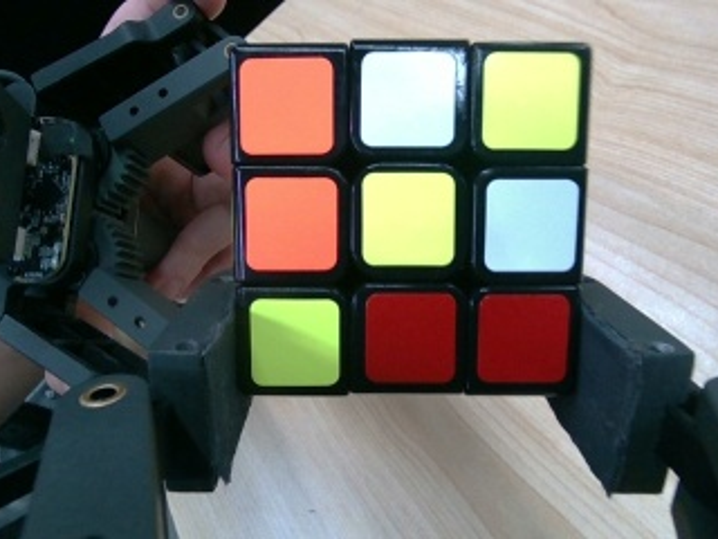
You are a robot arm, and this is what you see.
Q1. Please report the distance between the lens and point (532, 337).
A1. 0.082 meters

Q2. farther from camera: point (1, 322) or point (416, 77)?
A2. Point (1, 322)

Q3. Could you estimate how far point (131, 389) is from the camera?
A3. 0.063 meters

